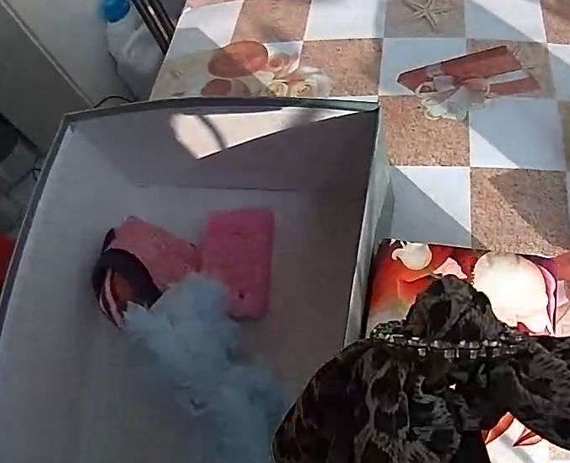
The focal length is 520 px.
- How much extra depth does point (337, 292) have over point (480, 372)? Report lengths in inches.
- Estimated 8.7 inches.
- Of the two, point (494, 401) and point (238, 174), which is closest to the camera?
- That's point (494, 401).
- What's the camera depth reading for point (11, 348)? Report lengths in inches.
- It's roughly 10.6 inches from the lens.
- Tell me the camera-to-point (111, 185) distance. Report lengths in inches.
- Its depth is about 14.3 inches.
